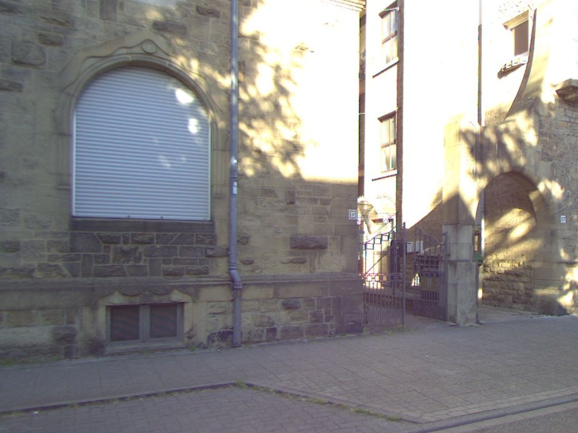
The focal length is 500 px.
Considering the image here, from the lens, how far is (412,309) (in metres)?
10.3

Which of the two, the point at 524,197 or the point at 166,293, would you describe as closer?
the point at 166,293

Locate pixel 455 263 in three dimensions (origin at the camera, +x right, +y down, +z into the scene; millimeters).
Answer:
(3209, 860, 9203)

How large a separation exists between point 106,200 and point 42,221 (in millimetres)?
818

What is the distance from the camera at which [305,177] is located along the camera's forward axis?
827cm

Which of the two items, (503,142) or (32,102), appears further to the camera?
(503,142)

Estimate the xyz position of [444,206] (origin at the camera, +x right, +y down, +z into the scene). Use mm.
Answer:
(3099, -194, 9613)

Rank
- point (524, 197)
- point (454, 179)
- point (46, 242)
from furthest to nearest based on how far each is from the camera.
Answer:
1. point (524, 197)
2. point (454, 179)
3. point (46, 242)

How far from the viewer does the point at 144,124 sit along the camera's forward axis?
7569mm

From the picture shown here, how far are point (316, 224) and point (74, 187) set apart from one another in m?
3.45

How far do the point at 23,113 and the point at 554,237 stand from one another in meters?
9.90

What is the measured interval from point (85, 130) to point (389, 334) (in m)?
5.38

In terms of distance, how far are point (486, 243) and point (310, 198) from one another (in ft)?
20.4

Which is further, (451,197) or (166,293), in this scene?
(451,197)

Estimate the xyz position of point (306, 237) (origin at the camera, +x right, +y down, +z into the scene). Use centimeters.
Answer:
(30, 32, 811)

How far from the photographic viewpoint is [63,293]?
683 centimetres

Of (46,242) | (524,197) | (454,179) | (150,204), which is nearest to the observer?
(46,242)

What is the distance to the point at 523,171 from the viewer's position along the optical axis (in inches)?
396

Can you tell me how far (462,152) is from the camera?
9.41m

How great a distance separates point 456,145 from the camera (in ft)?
30.8

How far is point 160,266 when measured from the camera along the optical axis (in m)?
7.36

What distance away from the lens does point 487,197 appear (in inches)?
482

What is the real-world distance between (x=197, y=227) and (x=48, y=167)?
6.42 ft
